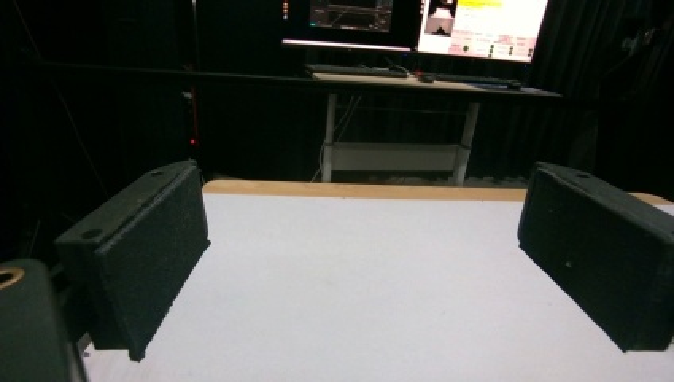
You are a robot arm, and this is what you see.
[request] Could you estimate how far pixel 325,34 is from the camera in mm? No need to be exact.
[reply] 1575 millimeters.
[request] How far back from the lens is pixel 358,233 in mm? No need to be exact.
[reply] 382 millimeters.
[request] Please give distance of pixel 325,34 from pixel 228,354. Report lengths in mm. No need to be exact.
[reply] 1586 millimeters.
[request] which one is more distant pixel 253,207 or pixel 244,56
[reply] Pixel 244,56.
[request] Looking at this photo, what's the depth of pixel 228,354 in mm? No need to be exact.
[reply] 218 millimeters.
